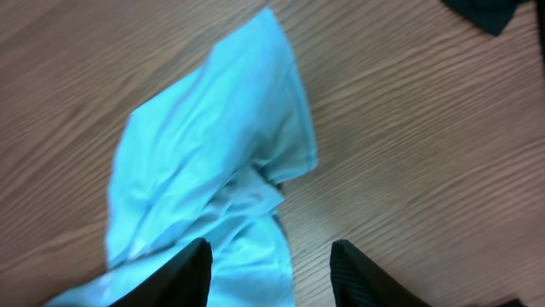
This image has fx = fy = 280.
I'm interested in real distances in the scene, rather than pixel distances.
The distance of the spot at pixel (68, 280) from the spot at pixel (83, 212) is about 4 inches.
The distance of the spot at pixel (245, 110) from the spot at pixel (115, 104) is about 6 inches.
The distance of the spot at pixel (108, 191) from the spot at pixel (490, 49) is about 18 inches.
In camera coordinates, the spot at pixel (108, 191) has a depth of 13 inches.
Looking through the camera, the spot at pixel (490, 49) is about 12 inches away.
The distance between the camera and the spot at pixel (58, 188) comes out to 13 inches.
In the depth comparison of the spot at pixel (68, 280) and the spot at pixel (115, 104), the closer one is the spot at pixel (115, 104).
